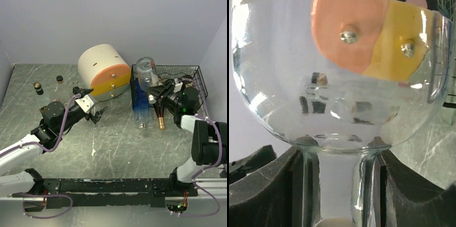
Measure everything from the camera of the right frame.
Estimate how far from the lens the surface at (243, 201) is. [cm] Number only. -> 6.3
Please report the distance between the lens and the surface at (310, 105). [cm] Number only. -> 8.7
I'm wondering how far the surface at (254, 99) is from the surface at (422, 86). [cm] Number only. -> 5.8
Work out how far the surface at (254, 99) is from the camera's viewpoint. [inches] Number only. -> 3.8
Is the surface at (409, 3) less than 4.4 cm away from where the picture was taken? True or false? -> False
